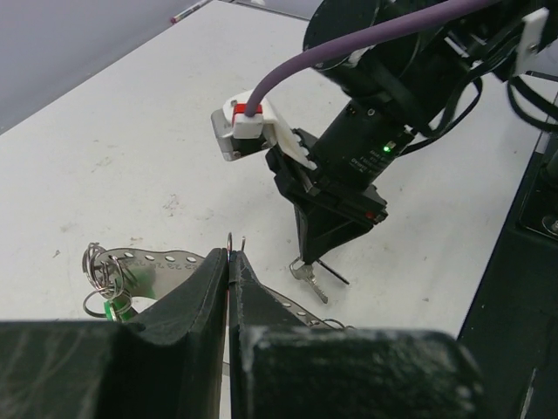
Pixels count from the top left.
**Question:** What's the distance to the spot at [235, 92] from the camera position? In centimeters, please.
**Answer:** 63.7cm from the camera.

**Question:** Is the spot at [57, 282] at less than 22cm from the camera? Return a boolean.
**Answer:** False

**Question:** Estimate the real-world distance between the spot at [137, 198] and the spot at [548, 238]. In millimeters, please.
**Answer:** Roughly 492mm.

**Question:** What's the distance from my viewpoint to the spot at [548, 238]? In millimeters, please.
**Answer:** Close to 445mm.

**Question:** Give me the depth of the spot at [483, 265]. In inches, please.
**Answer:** The camera is 16.8in from the spot at [483, 265].

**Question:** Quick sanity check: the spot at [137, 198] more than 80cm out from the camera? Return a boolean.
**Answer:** False

